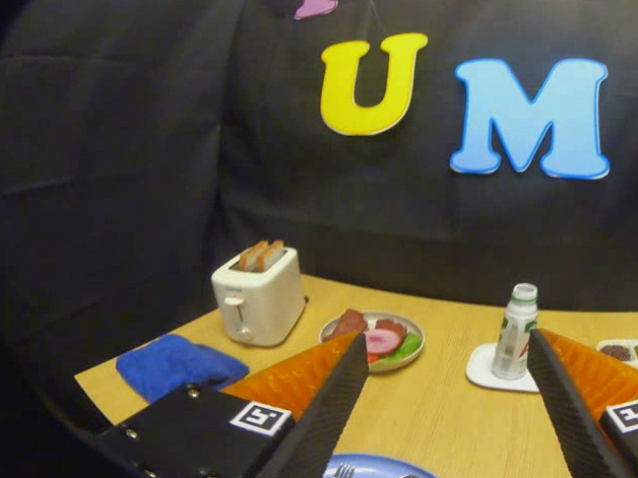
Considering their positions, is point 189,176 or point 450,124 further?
point 189,176

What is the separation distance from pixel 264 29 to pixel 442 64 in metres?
0.579

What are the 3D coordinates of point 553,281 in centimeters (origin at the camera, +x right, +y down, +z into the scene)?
(45.9, 11.4, 54.7)

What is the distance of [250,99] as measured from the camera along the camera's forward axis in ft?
2.873

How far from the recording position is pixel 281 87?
0.798 metres

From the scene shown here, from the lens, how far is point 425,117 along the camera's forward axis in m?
0.599

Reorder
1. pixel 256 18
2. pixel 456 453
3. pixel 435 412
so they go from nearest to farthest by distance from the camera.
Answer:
pixel 456 453 → pixel 435 412 → pixel 256 18

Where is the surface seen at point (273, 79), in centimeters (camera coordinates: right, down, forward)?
(-15.9, -47.1, 80.9)

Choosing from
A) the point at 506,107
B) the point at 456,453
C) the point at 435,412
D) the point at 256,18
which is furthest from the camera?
the point at 256,18

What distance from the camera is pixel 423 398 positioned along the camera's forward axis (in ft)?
1.421

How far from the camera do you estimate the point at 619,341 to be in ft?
1.280

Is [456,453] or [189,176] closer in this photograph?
[456,453]

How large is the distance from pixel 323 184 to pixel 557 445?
0.747 m

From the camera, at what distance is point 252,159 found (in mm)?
922

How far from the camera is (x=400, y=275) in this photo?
0.751 meters

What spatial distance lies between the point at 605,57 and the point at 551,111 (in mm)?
177

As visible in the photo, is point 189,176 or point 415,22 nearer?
point 415,22

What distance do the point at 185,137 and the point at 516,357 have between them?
100.7cm

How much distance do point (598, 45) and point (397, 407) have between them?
803 millimetres

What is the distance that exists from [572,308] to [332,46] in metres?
0.888

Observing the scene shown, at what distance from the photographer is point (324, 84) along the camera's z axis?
71.9 centimetres

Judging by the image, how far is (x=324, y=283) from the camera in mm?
900

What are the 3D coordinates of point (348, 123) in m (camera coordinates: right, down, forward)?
(0.054, -0.293, 0.706)
